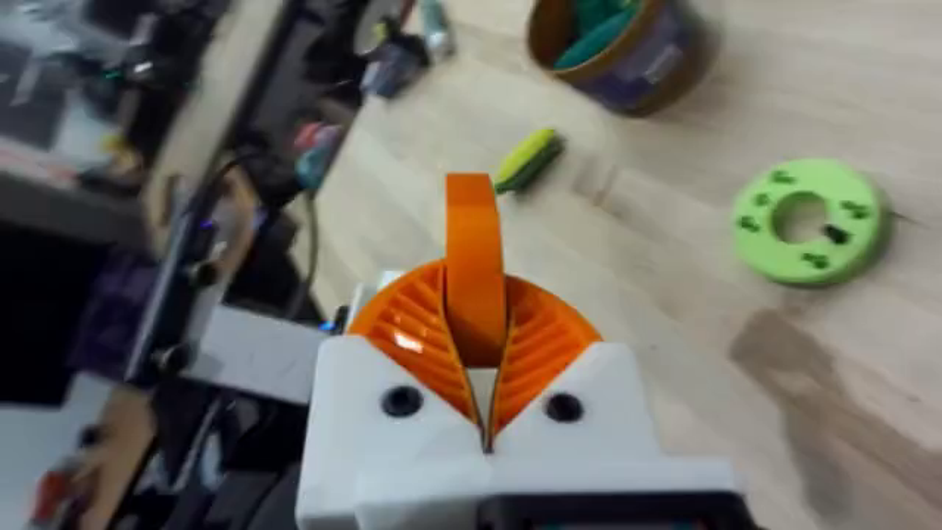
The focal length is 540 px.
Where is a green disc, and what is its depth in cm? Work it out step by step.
Position in the image: (816, 262)
Edge pixels: (810, 159), (810, 284)
Apparent size = 284 - 159 = 125 px
Physical size: about 8.7 cm
Distance = focal length * physical size / apparent size = 540 * 8.7 / 125 = 37.6 cm
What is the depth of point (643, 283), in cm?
45.2
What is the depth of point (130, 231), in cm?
266.8
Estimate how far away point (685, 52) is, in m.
0.456
